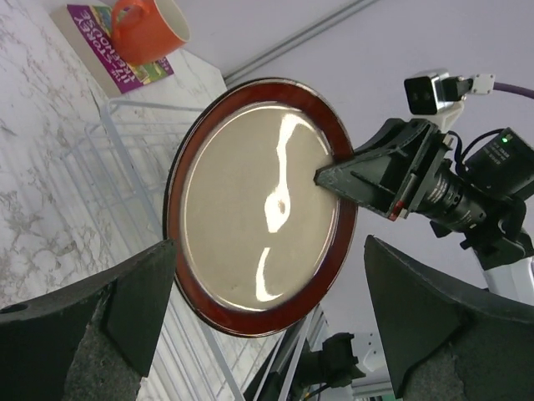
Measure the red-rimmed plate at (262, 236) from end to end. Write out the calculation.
Actual size ≈ 19.0 cm
Opposite edges: (250, 82), (268, 334)
Size in pixels = √((268 - 250)² + (334 - 82)²) = 253 px
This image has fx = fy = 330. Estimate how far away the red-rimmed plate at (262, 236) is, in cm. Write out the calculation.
Distance = focal length · actual size / size in pixels = 330 · 19.0 / 253 = 24.8 cm
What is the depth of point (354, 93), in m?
0.902
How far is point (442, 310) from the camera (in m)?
0.079
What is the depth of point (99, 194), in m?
0.414
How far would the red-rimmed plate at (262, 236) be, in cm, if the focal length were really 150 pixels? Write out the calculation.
Distance = focal length · actual size / size in pixels = 150 · 19.0 / 253 = 11.3 cm
